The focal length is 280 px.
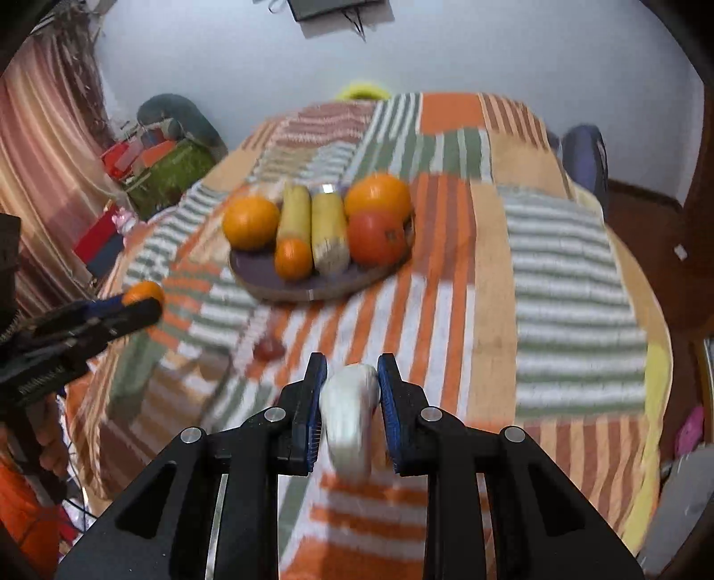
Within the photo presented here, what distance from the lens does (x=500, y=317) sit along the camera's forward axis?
0.186 m

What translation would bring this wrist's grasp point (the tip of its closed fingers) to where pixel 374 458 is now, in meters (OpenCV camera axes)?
(0.015, 0.066, 0.023)

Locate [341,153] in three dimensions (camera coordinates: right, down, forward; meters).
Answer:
(-0.013, -0.236, 0.417)

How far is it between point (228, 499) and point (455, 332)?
0.596 feet

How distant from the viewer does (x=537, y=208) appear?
0.236 m

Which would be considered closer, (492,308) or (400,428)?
(400,428)

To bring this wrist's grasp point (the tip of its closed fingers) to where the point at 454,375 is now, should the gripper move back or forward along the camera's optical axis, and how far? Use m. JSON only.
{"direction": "forward", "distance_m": 0.044}

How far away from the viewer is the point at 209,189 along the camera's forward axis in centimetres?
44.3

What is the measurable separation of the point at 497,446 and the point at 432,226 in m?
0.229

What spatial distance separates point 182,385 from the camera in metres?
0.210

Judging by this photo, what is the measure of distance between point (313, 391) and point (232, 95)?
1637 mm

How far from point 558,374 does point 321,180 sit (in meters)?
0.378

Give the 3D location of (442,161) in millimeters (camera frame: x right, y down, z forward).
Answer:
(124, -177, 320)

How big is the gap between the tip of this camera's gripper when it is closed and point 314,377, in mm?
35

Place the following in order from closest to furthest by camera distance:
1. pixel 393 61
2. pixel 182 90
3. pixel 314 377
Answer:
pixel 314 377 → pixel 393 61 → pixel 182 90

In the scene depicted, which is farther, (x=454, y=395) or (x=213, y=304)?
(x=213, y=304)

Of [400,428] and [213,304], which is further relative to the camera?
[213,304]

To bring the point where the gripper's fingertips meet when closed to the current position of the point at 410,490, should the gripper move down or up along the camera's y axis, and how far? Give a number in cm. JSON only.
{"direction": "down", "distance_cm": 8.0}

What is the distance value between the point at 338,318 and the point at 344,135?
38.7cm

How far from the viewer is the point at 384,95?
101.5cm

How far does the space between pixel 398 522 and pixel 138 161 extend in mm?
1704

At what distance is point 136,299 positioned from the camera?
14.5 centimetres

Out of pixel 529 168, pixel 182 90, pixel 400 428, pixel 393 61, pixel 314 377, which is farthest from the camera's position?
pixel 182 90

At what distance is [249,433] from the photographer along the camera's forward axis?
0.066 metres

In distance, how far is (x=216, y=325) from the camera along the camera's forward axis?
25.0 cm

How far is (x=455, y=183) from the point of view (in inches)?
11.90

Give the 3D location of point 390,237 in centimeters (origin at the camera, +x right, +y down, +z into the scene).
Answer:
(3.2, -4.6, 21.1)
